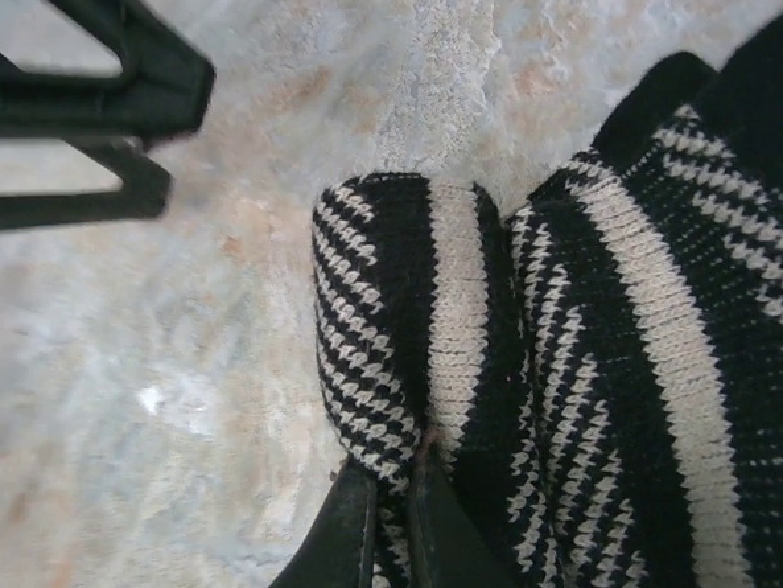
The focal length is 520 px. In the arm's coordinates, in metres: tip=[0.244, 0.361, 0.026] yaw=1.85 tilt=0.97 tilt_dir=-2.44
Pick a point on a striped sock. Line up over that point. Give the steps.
Striped sock: pixel (429, 311)
Going straight down, the gripper lands at: (439, 477)
Error right in the image ≈ 0.017 m
Error up in the image ≈ 0.023 m
Image right, in the arm's axes = (cos(yaw), sin(yaw)) = (cos(1.85), sin(1.85)) = (-0.276, 0.961)
Image up, in the arm's axes = (-sin(yaw), cos(yaw)) = (-0.961, -0.276)
Move = error right · image right + error up · image up = 0.017 · (-0.276, 0.961) + 0.023 · (-0.961, -0.276) = (-0.027, 0.010) m
New position = tip + move = (0.244, 0.361) + (-0.027, 0.010) = (0.217, 0.371) m
Distance to move = √((-0.027)² + 0.010²) = 0.029 m
Lined up before moving (within 0.02 m)? 0.029 ≥ 0.02, so no
